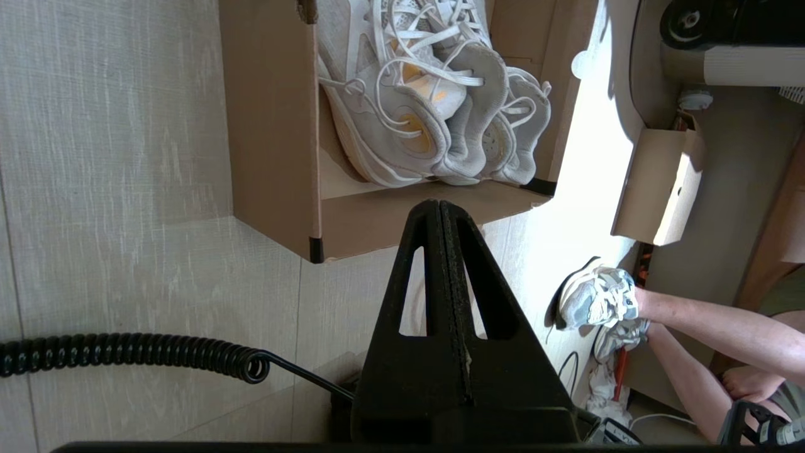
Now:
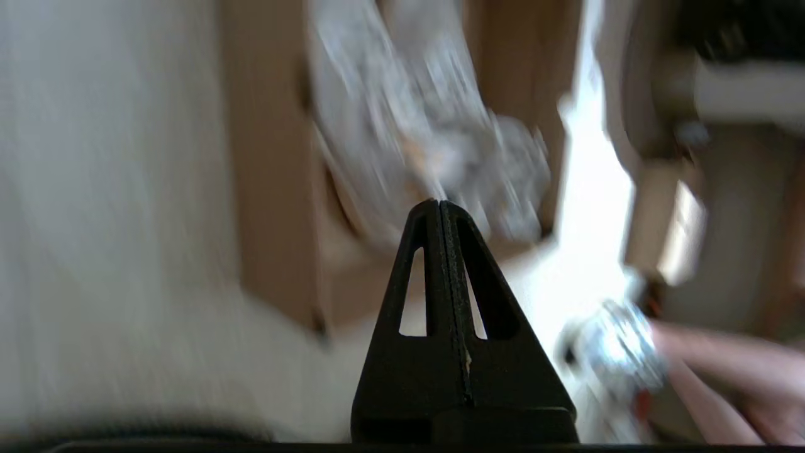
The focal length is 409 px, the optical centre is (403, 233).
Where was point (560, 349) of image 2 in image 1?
[549, 309]
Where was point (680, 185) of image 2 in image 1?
[682, 157]
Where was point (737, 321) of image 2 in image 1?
[723, 292]
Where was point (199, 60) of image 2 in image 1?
out of view
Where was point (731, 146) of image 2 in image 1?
[735, 116]
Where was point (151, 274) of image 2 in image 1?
[142, 196]
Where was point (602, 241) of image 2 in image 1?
[598, 205]
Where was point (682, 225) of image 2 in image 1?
[680, 199]
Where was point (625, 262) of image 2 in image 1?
[617, 223]
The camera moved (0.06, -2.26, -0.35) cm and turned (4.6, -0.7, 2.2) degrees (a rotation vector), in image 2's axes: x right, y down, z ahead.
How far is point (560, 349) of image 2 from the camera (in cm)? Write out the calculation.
Same point in image 1: (549, 309)
Lens distortion: small
With the camera's turn undone = (549, 309) rotated by (-4.6, 0.7, -2.2) degrees = (561, 338)
Parallax in y = 338 − 349 = -11 px
Pixels from centre = 338 − 233 = 105 px
Depth = (focal length × move down − pixels from centre × move ahead) ÷ parallax = (409 × (-2.26) − 105 × (-0.35)) ÷ (-11) = (-924.34 − (-36.75)) ÷ (-11) = -887.59 ÷ (-11) = 80.7 cm
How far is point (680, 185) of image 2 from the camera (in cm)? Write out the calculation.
Same point in image 1: (682, 157)
Lens distortion: small
With the camera's turn undone = (682, 157) rotated by (-4.6, 0.7, -2.2) degrees = (683, 179)
Parallax in y = 179 − 185 = -6 px, too small to triangulate
Depth ≈ 90.1 cm
